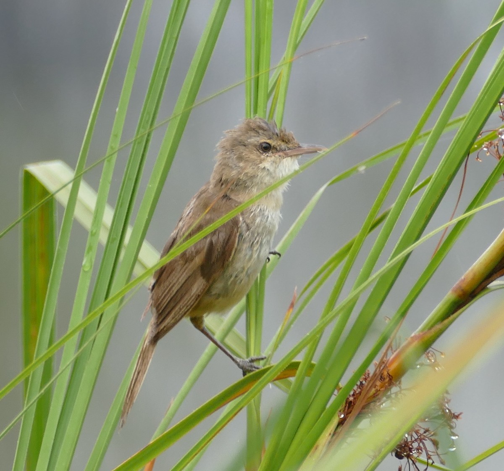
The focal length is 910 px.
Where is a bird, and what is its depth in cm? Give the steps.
Position in the image: (224, 246)
Edges: (123, 424), (276, 127)
Size in pixels = sqrt((276 - 123)^2 + (424 - 127)^2) = 334 px
Physical size: about 17.7 cm
Depth = focal length * physical size / size in pixels = 910 * 17.7 / 334 = 48.2 cm
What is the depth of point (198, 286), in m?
0.474
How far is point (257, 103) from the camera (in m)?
0.372
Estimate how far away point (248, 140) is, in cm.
50.1
